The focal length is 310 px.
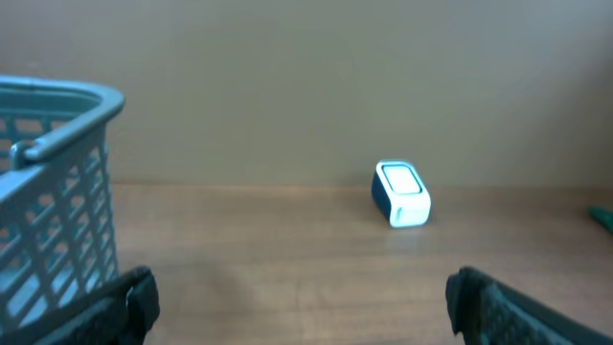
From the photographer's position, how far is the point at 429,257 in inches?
21.63

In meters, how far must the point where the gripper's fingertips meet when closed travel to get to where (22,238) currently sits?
0.203

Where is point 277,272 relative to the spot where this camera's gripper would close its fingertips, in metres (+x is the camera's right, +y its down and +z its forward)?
(-0.046, 0.121, 0.393)

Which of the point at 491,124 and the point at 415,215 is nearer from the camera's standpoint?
the point at 415,215

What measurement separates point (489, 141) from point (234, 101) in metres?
0.598

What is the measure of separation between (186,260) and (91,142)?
0.280 meters

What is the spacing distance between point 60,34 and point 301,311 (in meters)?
0.591

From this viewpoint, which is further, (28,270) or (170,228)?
(170,228)

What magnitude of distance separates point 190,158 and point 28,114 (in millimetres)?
335

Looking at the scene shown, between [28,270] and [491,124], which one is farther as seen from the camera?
[491,124]

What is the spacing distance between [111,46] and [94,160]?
35.6 cm

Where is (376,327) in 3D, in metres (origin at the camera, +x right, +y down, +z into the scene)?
(0.095, 0.208, 0.420)

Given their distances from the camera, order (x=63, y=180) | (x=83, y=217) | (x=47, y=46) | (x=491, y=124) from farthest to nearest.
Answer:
(x=491, y=124)
(x=47, y=46)
(x=83, y=217)
(x=63, y=180)

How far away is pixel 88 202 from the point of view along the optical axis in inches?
10.96

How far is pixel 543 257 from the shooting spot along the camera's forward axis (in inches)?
22.59

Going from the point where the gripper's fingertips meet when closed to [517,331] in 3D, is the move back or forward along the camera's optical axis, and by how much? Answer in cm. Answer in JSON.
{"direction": "back", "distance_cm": 2.7}

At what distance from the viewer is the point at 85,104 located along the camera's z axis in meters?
0.318

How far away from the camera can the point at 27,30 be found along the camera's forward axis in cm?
50.4

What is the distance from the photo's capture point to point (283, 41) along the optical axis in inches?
22.21

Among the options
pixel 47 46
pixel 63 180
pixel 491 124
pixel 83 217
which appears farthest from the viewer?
pixel 491 124

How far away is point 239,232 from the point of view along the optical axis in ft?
1.845

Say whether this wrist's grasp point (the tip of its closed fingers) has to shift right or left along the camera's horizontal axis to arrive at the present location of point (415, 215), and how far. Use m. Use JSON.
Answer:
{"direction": "right", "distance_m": 0.214}

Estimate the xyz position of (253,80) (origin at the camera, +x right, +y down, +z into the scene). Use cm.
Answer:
(-10.2, -17.9, 59.3)

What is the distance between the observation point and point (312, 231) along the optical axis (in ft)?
1.914

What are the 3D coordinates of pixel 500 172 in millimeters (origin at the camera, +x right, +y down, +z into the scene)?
(497, -4, 793)

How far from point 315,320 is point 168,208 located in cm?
35.9

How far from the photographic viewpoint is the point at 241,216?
1.973ft
